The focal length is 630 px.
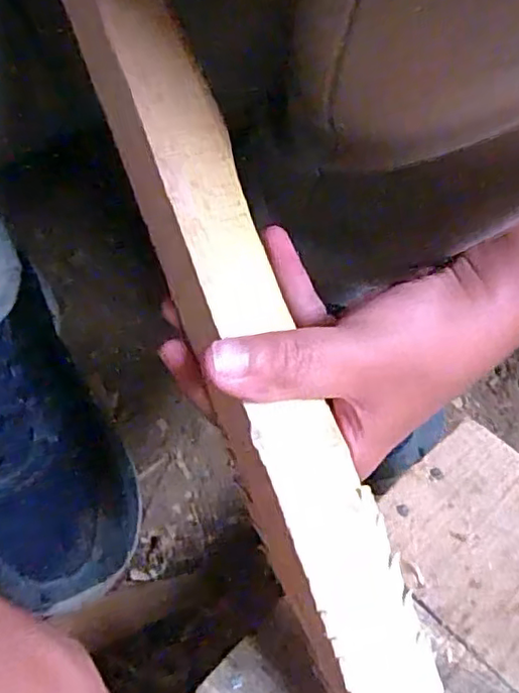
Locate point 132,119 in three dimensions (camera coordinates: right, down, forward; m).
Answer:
(-0.042, -0.077, 0.218)

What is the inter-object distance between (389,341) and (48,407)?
23.7 cm

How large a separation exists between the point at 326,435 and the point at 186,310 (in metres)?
0.067

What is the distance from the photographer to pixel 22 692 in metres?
0.158

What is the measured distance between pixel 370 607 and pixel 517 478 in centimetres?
11.8

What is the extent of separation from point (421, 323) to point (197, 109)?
11.2 centimetres

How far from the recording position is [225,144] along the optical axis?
0.227 metres

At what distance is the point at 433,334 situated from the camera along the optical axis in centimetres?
23.5

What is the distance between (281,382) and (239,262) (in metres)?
0.047

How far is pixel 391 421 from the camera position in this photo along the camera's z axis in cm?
23.8

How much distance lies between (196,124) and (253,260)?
51mm

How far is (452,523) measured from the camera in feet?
0.920

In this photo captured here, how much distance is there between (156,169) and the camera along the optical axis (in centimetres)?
21.3

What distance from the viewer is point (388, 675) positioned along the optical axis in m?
0.213

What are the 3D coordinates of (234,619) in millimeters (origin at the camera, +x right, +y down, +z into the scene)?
(-13, 158, 359)

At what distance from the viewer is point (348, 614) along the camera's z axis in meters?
0.211

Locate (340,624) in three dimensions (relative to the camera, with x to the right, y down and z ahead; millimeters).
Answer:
(28, 95, 209)

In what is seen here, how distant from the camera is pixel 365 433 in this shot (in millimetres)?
239
